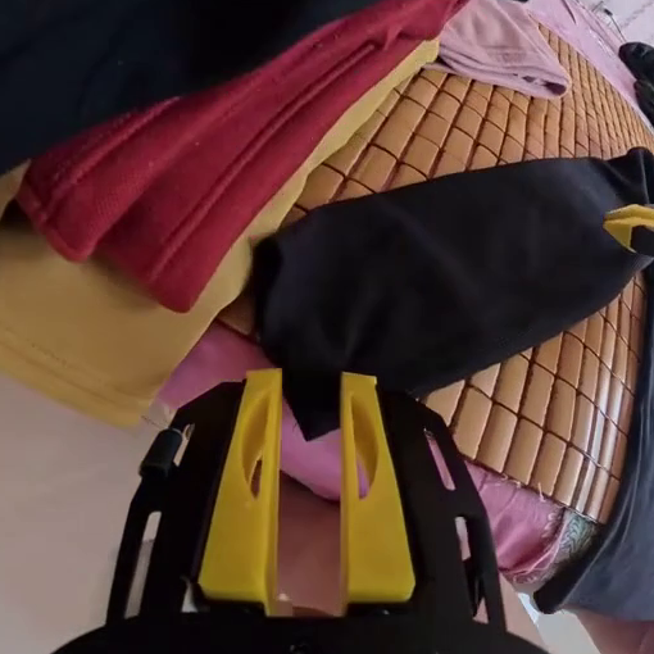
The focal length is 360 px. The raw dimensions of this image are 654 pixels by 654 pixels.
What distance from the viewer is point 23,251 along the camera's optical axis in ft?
0.341

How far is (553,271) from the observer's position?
0.274 metres

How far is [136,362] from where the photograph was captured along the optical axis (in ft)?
0.521

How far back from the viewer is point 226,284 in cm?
17.4

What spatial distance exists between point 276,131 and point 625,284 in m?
0.375

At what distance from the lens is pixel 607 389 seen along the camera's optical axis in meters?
0.268

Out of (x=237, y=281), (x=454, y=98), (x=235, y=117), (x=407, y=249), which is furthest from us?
(x=454, y=98)

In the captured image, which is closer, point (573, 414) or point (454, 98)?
point (573, 414)

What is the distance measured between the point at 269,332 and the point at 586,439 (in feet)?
0.857

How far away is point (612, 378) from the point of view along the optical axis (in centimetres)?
27.6

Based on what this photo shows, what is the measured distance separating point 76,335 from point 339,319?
0.138 m

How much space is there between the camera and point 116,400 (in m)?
0.162

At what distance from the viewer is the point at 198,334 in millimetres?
173

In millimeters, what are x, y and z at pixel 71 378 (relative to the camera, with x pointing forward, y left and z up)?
(144, 121, -21)

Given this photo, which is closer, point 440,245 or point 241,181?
point 241,181

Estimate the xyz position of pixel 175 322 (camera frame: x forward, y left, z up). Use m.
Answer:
(0.160, 0.071, 0.003)

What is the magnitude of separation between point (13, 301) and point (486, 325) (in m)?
0.263

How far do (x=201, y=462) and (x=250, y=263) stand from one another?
0.443 feet

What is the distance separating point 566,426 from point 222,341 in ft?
0.843

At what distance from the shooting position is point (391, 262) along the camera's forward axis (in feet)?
0.741

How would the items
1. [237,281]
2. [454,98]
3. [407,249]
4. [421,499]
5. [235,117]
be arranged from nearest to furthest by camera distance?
1. [421,499]
2. [235,117]
3. [237,281]
4. [407,249]
5. [454,98]

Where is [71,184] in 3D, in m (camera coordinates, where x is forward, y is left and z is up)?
(0.086, 0.073, 0.044)

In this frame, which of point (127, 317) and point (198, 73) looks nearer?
point (198, 73)
